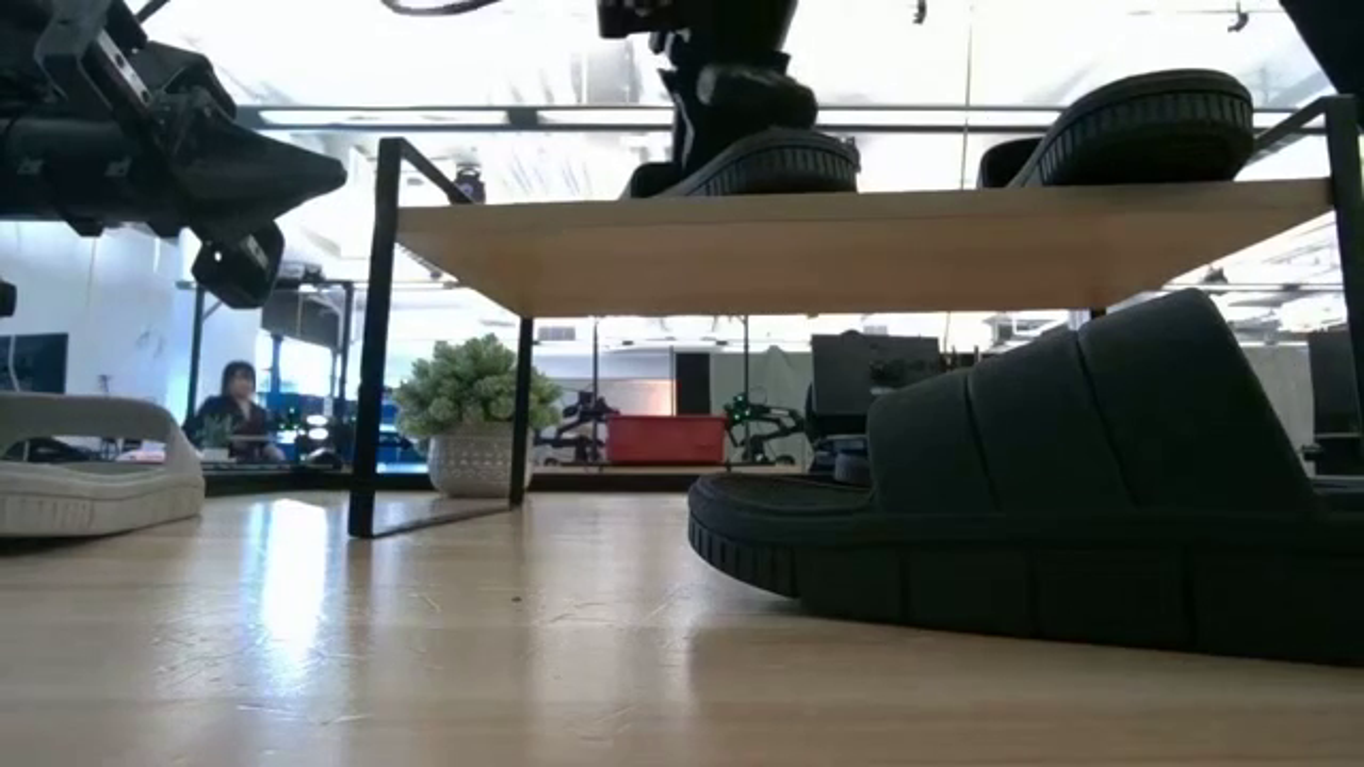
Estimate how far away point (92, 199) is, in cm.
37.1
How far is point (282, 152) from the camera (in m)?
0.389
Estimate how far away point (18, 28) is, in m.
0.375
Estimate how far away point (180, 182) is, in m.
0.361
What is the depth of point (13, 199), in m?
0.368
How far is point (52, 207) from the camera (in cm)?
37.4
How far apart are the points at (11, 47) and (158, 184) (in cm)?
9.5
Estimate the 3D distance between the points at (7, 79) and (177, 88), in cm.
7.9
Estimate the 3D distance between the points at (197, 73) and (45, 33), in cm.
11.2
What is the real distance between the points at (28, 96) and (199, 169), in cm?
12.2
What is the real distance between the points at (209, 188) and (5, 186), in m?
0.102
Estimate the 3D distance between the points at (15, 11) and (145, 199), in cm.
12.2
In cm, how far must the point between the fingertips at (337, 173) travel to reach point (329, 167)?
0.6
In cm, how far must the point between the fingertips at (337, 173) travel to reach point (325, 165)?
0.8
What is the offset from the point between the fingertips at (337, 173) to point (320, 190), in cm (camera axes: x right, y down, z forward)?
-0.9, 1.0, -0.1
